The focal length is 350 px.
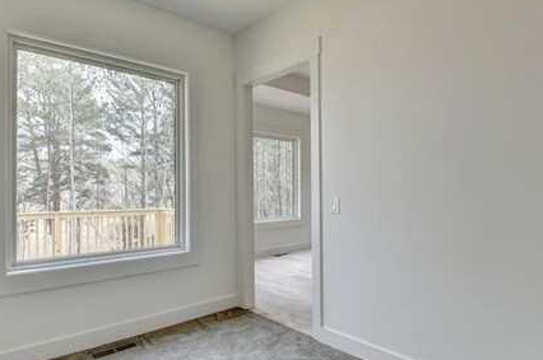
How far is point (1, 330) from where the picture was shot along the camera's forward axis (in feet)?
7.19

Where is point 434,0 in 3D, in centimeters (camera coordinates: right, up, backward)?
(94, 104, -214)

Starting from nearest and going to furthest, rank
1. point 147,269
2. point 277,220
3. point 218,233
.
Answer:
point 147,269, point 218,233, point 277,220

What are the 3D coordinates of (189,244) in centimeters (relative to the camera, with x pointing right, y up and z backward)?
(-76, -60, -318)

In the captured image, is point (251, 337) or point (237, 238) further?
point (237, 238)

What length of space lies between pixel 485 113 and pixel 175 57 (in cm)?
245

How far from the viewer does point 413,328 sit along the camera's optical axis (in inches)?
84.8

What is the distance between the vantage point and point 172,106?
3.25 m

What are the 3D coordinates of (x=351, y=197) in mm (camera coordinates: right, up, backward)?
(565, -133, -2529)

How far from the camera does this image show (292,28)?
3.01 meters

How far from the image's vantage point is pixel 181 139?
3244 mm

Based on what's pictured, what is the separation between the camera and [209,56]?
342 cm

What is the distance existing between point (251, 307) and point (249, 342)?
2.68 ft

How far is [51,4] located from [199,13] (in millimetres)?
1156

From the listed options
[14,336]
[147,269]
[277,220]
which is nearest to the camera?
[14,336]

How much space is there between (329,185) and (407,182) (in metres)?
0.61

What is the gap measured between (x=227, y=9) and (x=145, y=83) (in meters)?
0.96

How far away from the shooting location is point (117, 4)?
2855 millimetres

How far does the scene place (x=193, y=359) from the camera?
2354mm

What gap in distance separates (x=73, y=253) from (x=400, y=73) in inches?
105

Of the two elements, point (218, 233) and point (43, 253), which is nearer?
point (43, 253)

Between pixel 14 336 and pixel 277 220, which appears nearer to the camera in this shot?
pixel 14 336

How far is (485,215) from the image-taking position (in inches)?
74.6
